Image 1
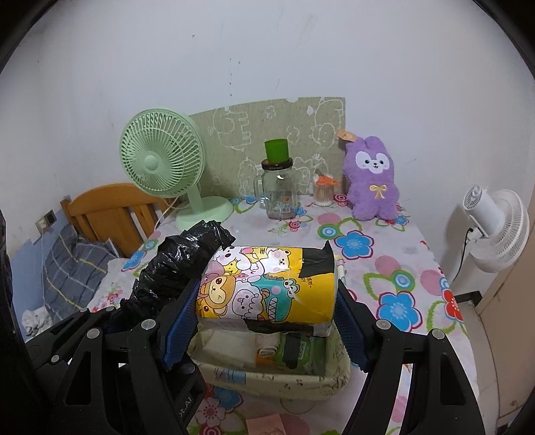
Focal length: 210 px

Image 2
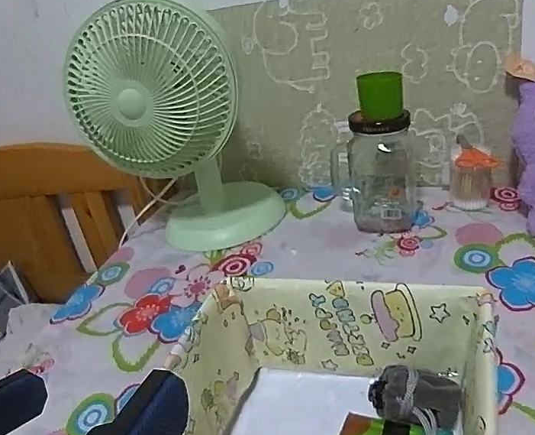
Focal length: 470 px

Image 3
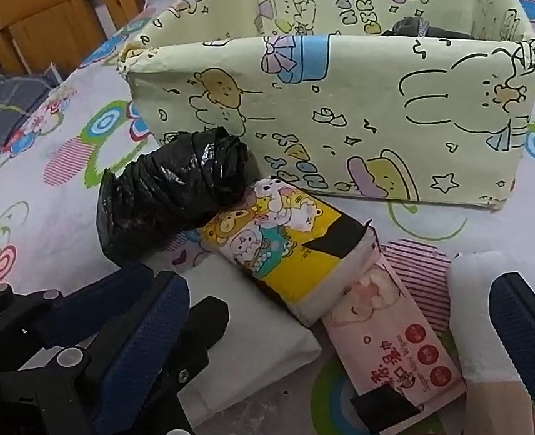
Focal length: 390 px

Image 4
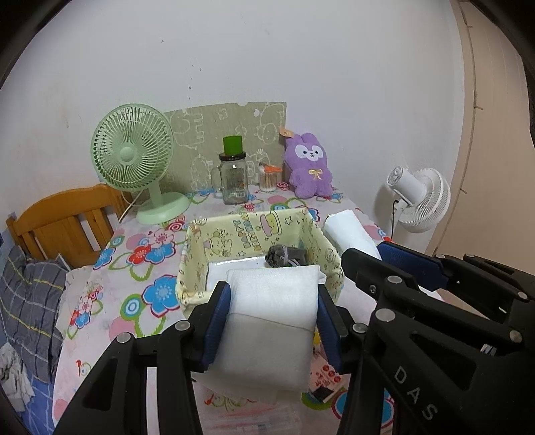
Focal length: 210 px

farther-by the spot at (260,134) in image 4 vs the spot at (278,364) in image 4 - 53.5 centimetres
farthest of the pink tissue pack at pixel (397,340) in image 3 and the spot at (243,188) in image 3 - the spot at (243,188) in image 3
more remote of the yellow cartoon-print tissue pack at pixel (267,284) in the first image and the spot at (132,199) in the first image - the spot at (132,199) in the first image
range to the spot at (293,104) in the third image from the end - 67.6 centimetres
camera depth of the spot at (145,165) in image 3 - 20.3 centimetres
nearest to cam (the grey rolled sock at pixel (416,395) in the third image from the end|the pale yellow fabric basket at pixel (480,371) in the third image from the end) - the pale yellow fabric basket
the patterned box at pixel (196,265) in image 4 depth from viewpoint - 28.2 centimetres
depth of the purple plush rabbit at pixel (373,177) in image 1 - 42.3 centimetres
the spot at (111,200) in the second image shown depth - 86.1 centimetres
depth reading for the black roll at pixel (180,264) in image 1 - 11.9 centimetres
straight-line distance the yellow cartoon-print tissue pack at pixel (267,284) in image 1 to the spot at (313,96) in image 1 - 52.2 centimetres
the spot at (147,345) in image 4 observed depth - 6.4 centimetres
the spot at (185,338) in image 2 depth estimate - 30.1 centimetres
